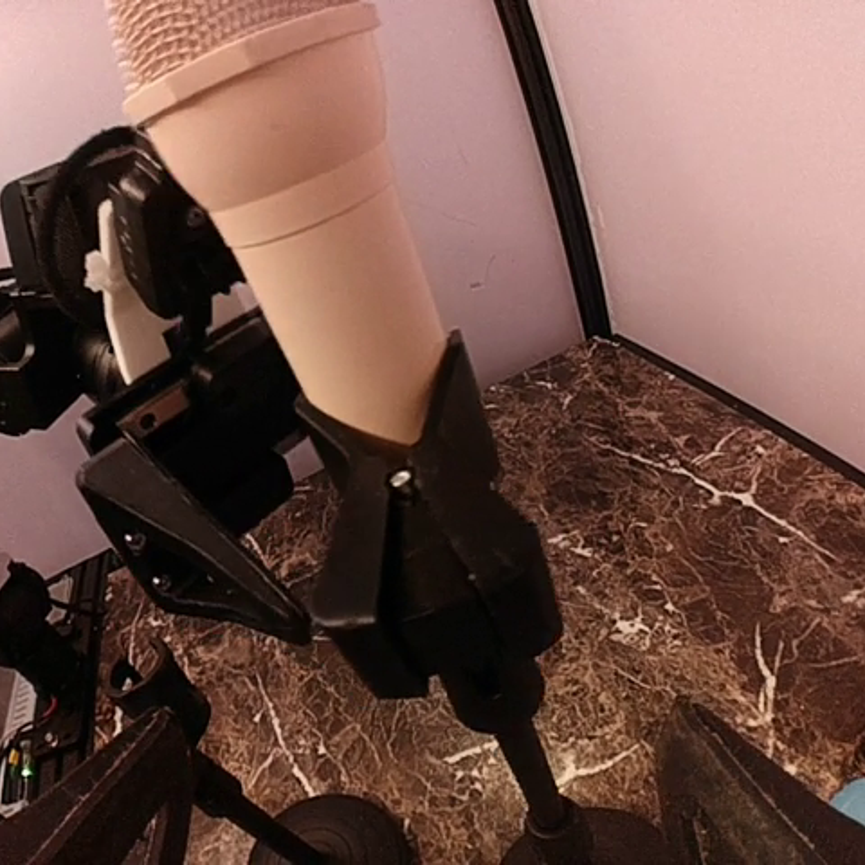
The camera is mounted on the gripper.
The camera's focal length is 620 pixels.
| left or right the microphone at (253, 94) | Left. |
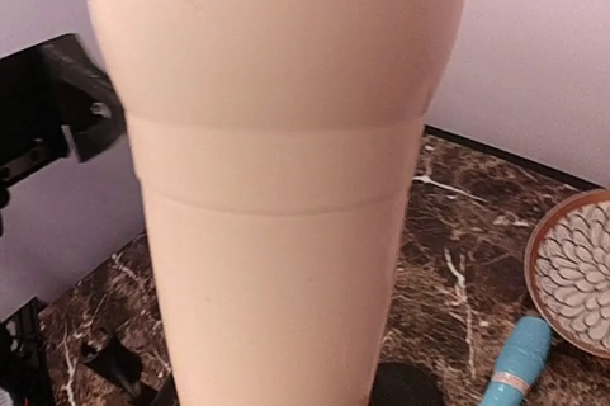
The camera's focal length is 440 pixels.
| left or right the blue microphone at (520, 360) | Right. |
